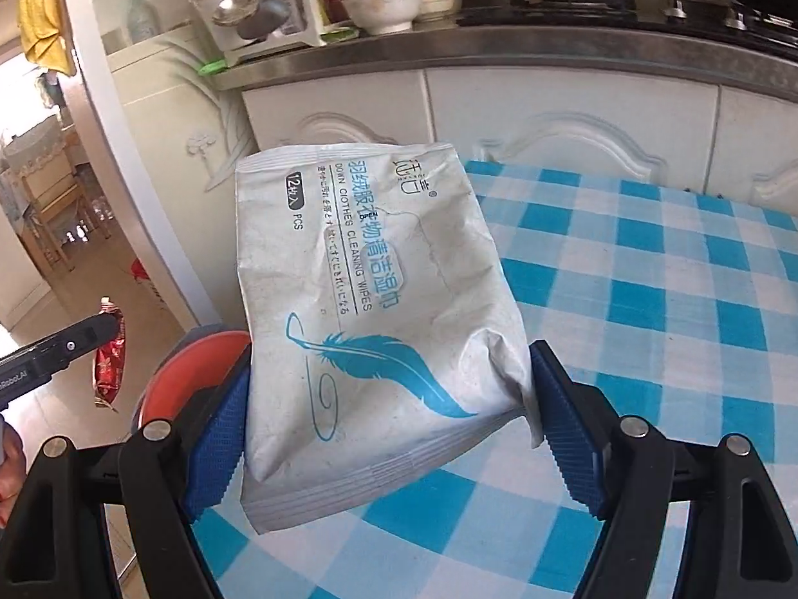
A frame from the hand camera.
Prompt: Is the white wipes pack found to the left or right of the red packet in this wrist-cam image?
Response: right

Prompt: I'm curious, is the white wipes pack wider than 2 inches?
Response: yes

Prompt: Toward the red packet: does the white wipes pack go closer to the camera or farther from the camera?
Response: farther

